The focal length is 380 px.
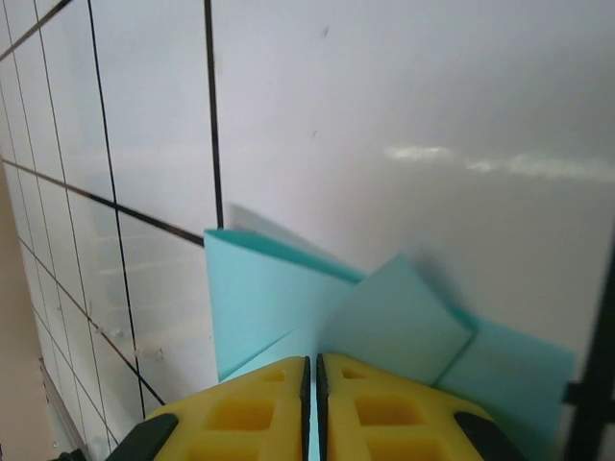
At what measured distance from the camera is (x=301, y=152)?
0.294 feet

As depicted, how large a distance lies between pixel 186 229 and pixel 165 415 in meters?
0.085

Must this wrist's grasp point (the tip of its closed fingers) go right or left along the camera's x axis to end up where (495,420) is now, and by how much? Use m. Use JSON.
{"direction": "right", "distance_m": 0.032}

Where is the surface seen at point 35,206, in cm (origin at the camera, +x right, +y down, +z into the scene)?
(-26.6, -2.7, 36.7)

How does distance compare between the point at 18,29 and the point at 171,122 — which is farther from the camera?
the point at 18,29

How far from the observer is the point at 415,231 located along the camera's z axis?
72 millimetres

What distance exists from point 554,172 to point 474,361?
35mm

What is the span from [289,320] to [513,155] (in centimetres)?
6.5

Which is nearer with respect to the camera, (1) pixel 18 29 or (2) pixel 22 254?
(1) pixel 18 29

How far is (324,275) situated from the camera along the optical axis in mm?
88

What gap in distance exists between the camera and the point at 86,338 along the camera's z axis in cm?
30.7

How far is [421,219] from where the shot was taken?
70mm

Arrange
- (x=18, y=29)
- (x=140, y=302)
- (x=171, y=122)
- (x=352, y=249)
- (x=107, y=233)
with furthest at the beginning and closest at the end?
(x=18, y=29), (x=107, y=233), (x=140, y=302), (x=171, y=122), (x=352, y=249)

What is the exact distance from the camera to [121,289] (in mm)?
212

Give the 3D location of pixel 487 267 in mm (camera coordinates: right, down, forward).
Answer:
(30, 5, 63)

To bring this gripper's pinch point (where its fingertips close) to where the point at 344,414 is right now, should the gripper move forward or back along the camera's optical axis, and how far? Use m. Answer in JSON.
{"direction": "back", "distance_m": 0.030}

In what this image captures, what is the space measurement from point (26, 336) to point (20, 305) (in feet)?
0.173

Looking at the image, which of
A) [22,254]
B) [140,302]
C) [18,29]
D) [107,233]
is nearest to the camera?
[140,302]

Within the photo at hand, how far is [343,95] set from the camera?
7.8 cm

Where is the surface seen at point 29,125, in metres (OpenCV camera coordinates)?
(-0.234, -0.092, 0.316)

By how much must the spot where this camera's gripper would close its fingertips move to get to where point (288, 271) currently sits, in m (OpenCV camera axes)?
(-0.007, -0.025, 0.002)

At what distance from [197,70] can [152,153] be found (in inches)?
1.88

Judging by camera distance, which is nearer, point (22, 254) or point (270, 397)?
point (270, 397)

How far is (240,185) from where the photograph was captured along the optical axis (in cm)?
11.0

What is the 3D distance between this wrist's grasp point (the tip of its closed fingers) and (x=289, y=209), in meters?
0.041

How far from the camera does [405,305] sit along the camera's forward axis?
0.074m

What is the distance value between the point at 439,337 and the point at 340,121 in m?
0.047
